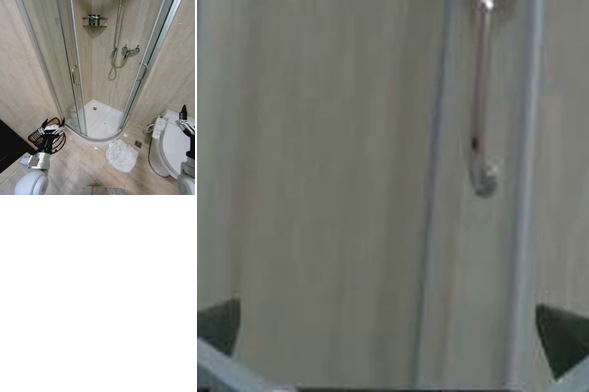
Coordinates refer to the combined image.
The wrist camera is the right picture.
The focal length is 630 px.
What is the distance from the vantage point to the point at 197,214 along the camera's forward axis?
2.324ft

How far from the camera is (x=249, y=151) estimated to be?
672 millimetres

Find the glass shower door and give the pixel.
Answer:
(486, 70)

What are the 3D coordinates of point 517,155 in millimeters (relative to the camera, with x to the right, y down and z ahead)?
(108, -28, 550)

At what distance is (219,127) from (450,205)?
0.296 metres

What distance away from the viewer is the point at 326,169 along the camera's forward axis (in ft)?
2.021

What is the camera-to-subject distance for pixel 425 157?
0.559 metres

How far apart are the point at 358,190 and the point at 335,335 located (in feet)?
0.346

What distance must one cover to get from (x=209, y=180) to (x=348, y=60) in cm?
20.9

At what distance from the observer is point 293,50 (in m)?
0.647

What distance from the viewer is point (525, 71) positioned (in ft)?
1.787

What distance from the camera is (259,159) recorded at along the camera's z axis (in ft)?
2.175

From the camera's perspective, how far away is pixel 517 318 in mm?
547

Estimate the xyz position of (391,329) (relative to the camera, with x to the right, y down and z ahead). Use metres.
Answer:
(-0.002, 0.088, 0.570)

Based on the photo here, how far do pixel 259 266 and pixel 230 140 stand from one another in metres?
0.114
